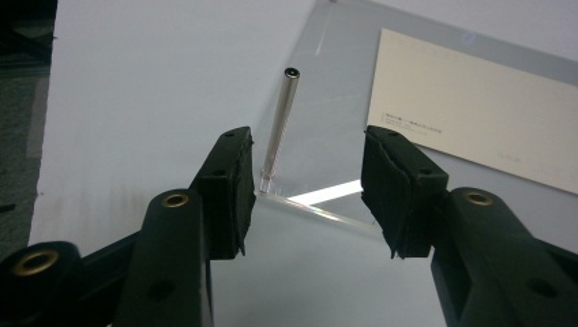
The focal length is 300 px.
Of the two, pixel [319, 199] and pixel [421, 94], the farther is pixel [421, 94].
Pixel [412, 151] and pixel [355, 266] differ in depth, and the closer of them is pixel [412, 151].
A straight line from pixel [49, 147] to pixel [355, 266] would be 16.8 centimeters long.
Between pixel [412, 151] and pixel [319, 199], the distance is 7.6 centimeters.
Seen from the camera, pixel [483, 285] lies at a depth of 5.4 centimeters.
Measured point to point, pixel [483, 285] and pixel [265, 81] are 18.1 centimeters apart.
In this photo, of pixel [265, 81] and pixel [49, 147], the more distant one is pixel [265, 81].
